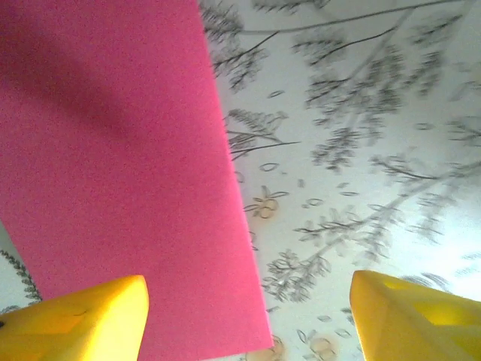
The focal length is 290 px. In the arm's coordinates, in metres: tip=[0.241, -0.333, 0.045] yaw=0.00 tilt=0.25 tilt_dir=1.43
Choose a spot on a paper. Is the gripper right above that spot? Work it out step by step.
Paper: at (117, 180)
Going straight down, the gripper lands at: (245, 249)
Error right in the image ~ -0.050 m
Error up in the image ~ 0.031 m
Image right, in the arm's axes = (cos(yaw), sin(yaw)) = (cos(0.00), sin(0.00)) = (1.000, 0.000)
Image up, in the arm's axes = (-sin(yaw), cos(yaw)) = (0.000, 1.000)
Move = error right * image right + error up * image up = -0.050 * (1.000, 0.000) + 0.031 * (0.000, 1.000) = (-0.050, 0.031) m
Goal = tip + move = (0.241, -0.333) + (-0.050, 0.031) = (0.191, -0.302) m
Length of the move = sqrt((-0.050)**2 + 0.031**2) = 0.059 m
Lined up (within 0.02 m)? 0.059 >= 0.02, so no
